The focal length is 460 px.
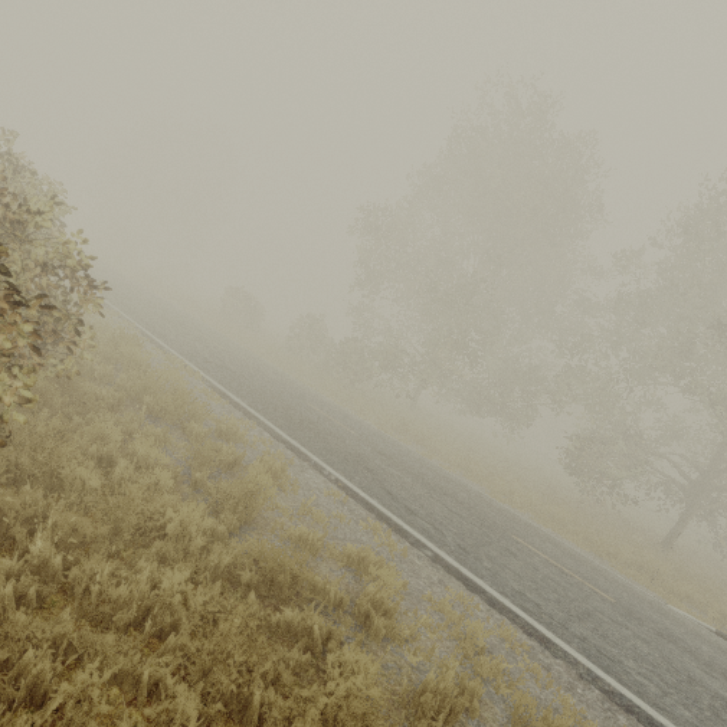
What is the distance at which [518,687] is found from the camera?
202 inches

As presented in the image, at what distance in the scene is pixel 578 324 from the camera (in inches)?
1097

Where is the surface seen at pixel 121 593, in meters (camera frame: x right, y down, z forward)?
(-1.92, 1.83, 3.44)

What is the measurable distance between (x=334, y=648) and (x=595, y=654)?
4694 mm

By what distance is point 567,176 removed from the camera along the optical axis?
957 inches

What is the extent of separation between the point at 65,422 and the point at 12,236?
2.50 m

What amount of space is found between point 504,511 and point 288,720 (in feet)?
35.7

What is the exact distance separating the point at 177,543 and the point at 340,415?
11198mm

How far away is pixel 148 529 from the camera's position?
16.0 feet

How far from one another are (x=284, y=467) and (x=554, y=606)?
5.04 meters

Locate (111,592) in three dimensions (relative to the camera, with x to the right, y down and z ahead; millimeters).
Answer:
(-2005, 1822, 3442)

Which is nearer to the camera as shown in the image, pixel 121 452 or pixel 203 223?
pixel 121 452

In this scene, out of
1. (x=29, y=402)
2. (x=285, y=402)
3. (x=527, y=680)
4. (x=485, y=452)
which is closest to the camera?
(x=29, y=402)

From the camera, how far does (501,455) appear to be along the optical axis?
26862 mm

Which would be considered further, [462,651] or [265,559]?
[462,651]

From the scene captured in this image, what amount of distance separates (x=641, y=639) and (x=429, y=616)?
4.59 meters

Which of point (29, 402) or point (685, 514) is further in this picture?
point (685, 514)

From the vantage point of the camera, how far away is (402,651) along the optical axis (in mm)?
4759

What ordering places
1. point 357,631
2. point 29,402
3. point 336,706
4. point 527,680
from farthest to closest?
point 527,680, point 357,631, point 29,402, point 336,706

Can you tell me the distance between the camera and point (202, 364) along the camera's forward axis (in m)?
13.6

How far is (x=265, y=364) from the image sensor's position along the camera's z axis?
1973 centimetres

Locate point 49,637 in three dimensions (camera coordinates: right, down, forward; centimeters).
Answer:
(-217, 189, 295)
